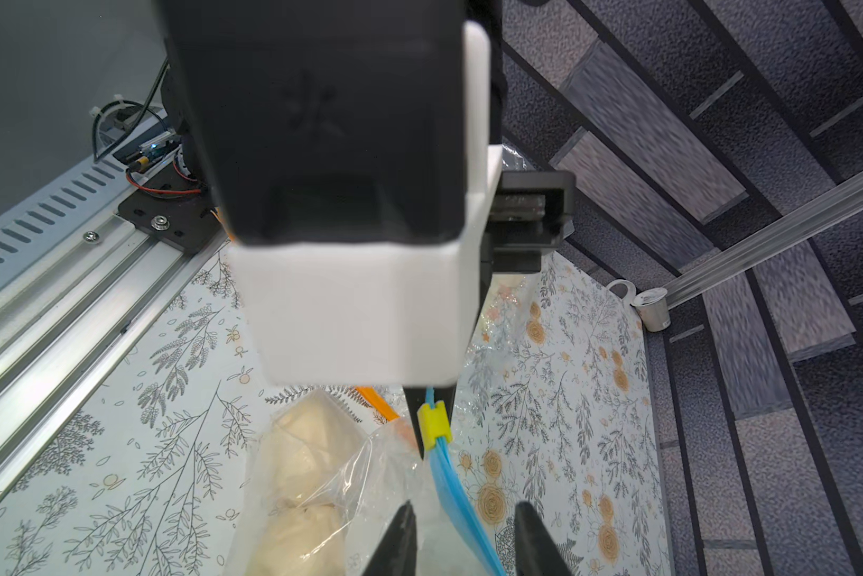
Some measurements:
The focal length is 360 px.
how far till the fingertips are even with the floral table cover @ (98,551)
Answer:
Still 0.09 metres.
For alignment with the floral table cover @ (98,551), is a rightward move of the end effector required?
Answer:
No.
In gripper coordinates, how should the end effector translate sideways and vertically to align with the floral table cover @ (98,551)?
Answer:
It's 0.25 metres to the left and 0.15 metres down in the gripper's frame.
